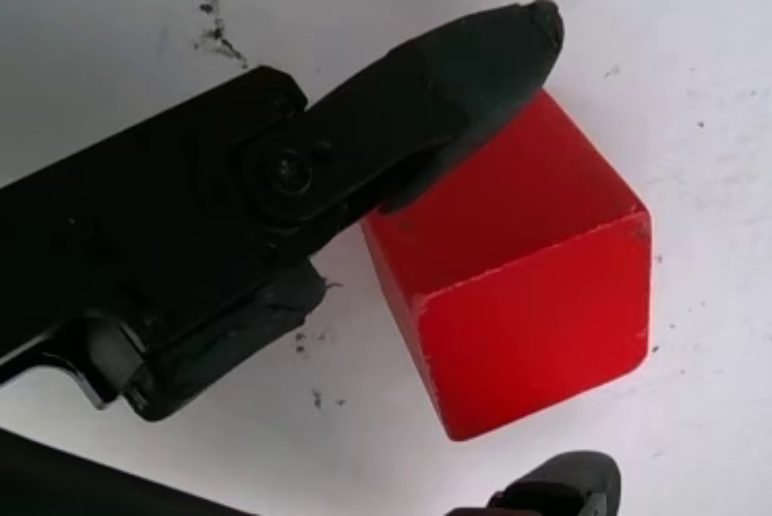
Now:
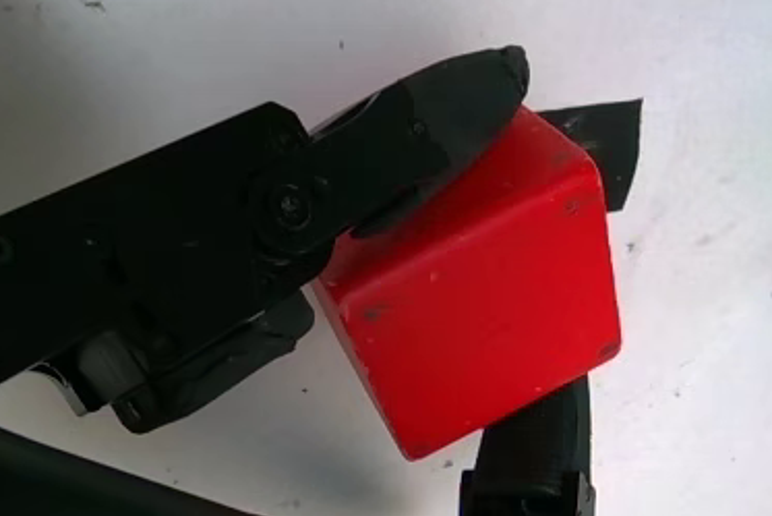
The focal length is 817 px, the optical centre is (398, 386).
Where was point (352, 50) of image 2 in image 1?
out of view
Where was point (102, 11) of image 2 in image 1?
out of view
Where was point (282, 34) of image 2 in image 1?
out of view
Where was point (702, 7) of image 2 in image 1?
out of view
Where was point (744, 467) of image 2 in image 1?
out of view
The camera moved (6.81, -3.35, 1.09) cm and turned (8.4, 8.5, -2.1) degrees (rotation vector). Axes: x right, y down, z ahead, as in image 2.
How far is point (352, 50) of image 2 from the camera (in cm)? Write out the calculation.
In image 1: out of view, so can't triangulate
Depth by eye ≈ 15.1 cm
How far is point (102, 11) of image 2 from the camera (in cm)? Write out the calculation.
In image 1: out of view, so can't triangulate
Depth by eye ≈ 13.1 cm
